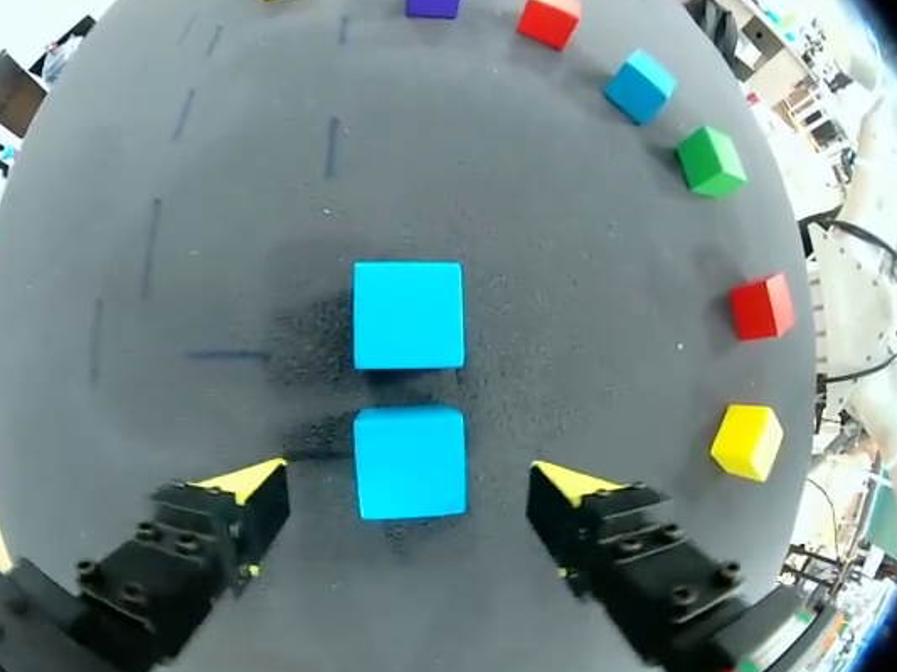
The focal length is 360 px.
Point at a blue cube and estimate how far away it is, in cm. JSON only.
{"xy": [408, 447], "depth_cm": 9.4}
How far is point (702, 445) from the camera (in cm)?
12.7
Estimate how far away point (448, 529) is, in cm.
12.0
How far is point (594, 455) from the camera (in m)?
0.124
